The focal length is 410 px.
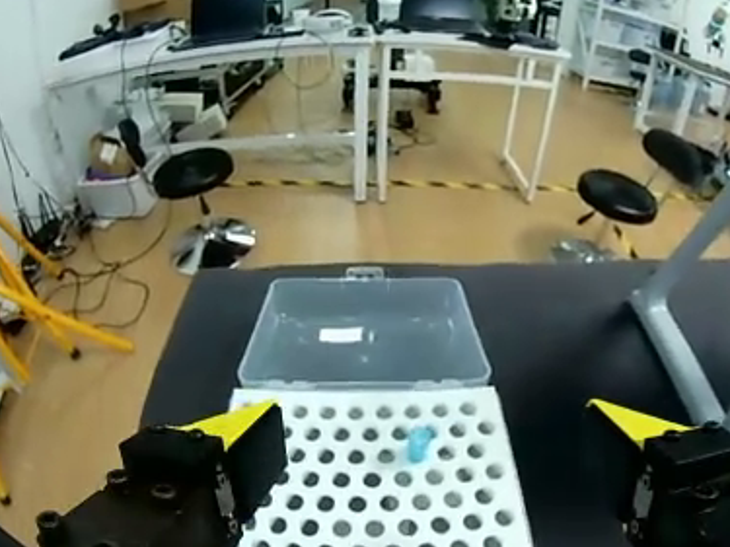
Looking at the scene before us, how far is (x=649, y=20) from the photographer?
9.865 feet

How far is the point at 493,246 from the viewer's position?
161.4cm

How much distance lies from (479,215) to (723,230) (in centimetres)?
161.0

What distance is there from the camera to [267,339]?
0.26 m

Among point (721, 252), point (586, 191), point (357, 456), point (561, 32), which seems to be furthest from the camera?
point (561, 32)

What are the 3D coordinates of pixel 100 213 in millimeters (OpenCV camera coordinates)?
(-1369, -283, 1787)

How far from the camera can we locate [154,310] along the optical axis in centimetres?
139.4

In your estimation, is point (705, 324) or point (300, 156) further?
point (300, 156)

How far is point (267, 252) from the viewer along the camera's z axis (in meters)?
1.62

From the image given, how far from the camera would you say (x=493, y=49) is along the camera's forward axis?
4.396 feet

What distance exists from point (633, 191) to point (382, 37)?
1085mm

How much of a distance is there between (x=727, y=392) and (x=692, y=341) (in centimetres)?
6.0

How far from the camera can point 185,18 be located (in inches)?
90.94

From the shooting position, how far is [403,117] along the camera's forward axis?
8.505ft

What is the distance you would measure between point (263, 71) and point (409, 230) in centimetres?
246.6

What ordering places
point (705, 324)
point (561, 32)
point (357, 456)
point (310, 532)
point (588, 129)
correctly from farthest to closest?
point (561, 32)
point (588, 129)
point (705, 324)
point (357, 456)
point (310, 532)

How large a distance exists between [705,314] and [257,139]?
1.99 m

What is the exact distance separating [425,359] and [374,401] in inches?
3.25

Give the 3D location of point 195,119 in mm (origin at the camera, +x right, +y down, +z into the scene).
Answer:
(-1087, -930, 2308)

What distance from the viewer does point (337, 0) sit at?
458.8 centimetres

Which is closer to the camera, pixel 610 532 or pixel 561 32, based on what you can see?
pixel 610 532

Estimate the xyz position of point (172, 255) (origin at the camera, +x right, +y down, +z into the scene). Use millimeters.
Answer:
(-814, -65, 1606)

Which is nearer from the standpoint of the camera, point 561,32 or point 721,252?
point 721,252
